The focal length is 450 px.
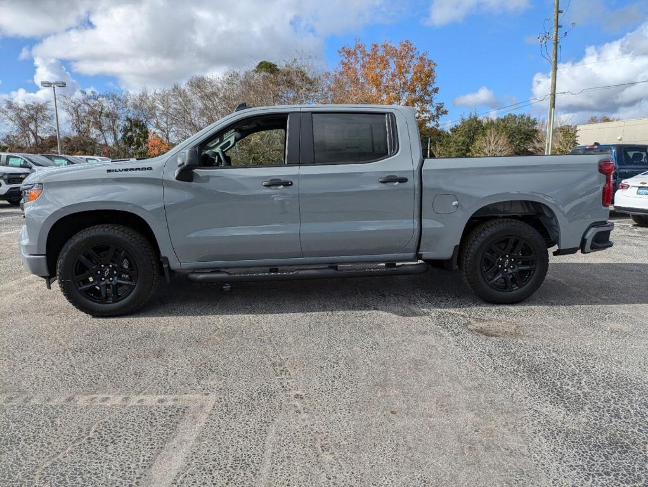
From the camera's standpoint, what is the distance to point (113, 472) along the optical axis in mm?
2133

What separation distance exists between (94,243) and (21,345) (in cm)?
102

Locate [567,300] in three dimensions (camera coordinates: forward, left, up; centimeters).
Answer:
(471, -257, -60)

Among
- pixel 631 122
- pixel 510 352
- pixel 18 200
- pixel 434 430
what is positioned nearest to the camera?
pixel 434 430

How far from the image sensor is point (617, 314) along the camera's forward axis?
4.29 metres

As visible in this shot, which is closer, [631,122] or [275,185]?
[275,185]

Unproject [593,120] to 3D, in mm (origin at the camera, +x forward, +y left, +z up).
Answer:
(65375, -39531, 17977)

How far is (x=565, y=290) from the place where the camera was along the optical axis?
16.7 ft

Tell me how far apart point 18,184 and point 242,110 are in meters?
13.4

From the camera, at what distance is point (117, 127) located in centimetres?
4788

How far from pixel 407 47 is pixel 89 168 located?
2764 cm

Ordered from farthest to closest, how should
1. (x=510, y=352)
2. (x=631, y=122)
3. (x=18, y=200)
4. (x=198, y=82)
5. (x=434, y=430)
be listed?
(x=631, y=122) → (x=198, y=82) → (x=18, y=200) → (x=510, y=352) → (x=434, y=430)

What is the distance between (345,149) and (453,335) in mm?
1966

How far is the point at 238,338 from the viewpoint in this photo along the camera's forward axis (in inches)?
147

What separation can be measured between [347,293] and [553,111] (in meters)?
22.8

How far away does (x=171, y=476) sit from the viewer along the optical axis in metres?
2.10

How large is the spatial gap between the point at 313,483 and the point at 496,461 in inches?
35.7

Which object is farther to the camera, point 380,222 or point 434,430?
point 380,222

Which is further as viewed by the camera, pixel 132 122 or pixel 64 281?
pixel 132 122

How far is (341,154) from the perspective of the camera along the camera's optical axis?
428cm

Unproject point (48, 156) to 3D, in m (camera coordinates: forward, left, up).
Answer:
(19.36, 11.95, 3.78)

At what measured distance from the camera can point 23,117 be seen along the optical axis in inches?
1839

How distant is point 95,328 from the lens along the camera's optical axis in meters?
4.00
